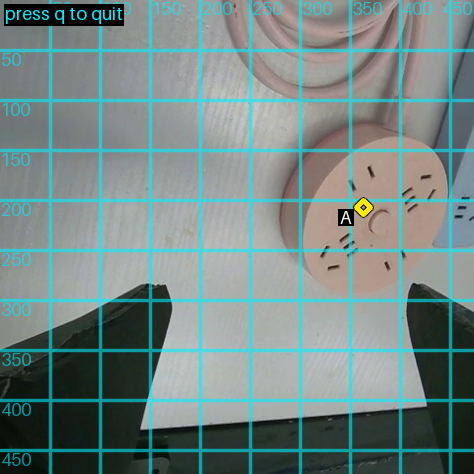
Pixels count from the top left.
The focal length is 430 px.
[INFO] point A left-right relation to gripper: right
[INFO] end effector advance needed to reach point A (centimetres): 8.9
